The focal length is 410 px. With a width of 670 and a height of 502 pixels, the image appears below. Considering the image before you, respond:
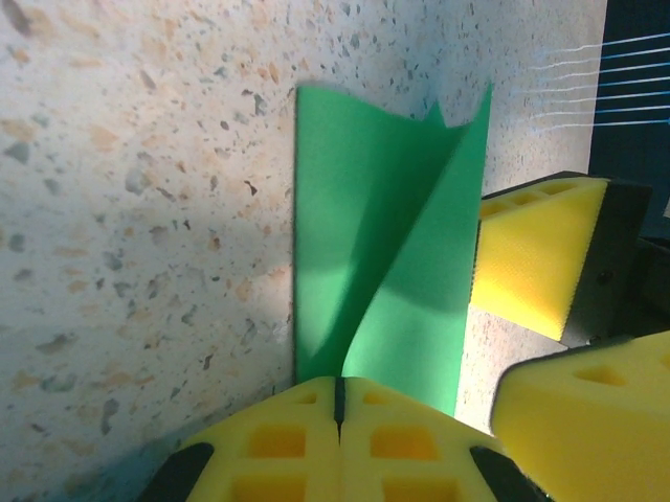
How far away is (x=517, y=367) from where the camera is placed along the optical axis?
6.7 centimetres

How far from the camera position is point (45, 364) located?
0.051m

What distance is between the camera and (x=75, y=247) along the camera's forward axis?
2.07 inches

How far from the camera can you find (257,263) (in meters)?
0.079

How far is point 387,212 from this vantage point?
0.106 m

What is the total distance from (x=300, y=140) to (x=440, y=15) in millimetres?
83

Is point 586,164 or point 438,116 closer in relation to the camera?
point 438,116

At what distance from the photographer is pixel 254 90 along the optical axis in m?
0.074

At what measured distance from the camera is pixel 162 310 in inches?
2.50

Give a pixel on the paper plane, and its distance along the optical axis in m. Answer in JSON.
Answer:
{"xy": [356, 241], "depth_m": 0.097}

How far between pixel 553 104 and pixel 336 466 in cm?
32.4

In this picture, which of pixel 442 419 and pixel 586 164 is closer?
pixel 442 419

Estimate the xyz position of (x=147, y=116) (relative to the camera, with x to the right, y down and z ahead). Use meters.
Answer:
(-0.027, -0.019, 0.058)

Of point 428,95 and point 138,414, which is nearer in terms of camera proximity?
point 138,414

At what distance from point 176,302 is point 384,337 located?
5.4cm

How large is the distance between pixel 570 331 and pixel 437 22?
11.5cm

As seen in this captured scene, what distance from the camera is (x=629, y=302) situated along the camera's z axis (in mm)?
140

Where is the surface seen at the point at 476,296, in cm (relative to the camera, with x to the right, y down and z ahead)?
(4.8, 1.5, 13.7)
